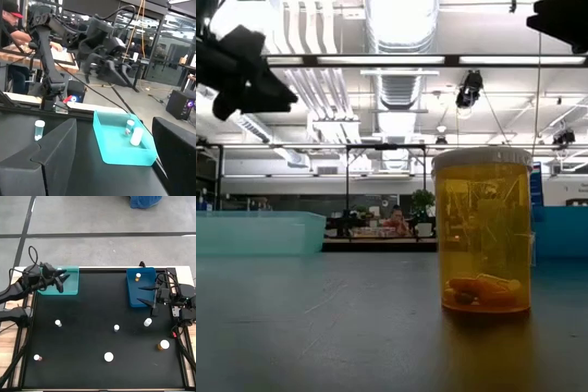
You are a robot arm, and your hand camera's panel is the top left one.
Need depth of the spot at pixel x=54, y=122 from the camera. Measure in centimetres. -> 68.3 centimetres
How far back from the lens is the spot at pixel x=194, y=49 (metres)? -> 5.314 metres
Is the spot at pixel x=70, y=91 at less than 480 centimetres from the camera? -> Yes
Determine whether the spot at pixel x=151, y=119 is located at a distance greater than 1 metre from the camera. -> Yes
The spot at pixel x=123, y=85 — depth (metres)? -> 0.466 metres
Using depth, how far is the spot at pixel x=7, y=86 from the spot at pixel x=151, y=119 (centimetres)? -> 229.9 centimetres
